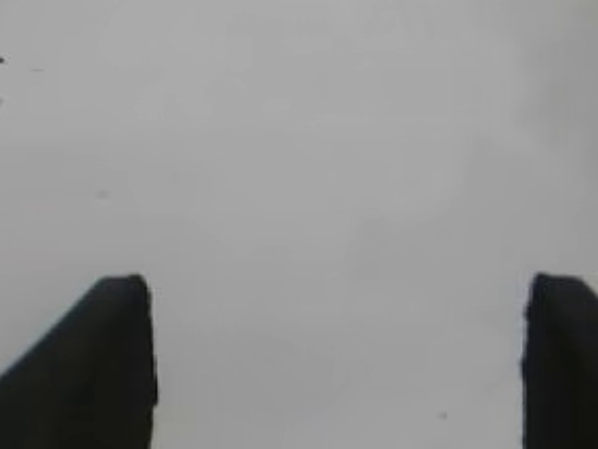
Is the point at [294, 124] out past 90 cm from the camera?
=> no
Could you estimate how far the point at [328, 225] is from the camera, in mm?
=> 390 mm
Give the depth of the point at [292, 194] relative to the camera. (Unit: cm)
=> 39.6 cm
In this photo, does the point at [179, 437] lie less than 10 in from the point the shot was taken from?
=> no
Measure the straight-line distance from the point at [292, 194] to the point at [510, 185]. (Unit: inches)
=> 3.2 in
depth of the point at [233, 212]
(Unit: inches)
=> 15.4 in
